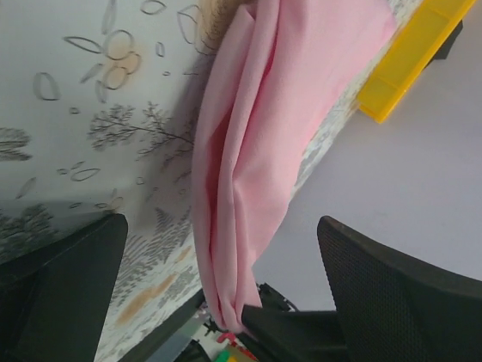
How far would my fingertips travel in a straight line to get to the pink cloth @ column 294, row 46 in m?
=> 0.078m
